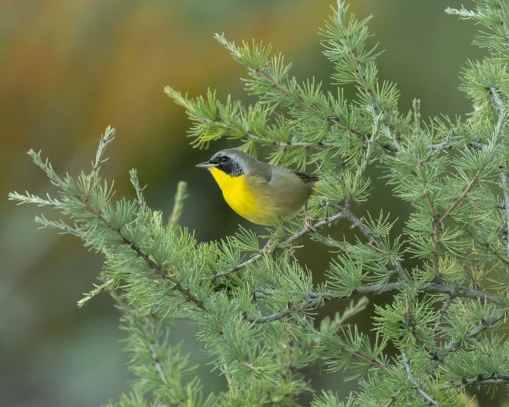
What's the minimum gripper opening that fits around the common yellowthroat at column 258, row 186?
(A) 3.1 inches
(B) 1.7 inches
B

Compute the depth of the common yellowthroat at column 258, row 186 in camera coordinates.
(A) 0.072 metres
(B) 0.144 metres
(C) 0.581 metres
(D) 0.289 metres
C

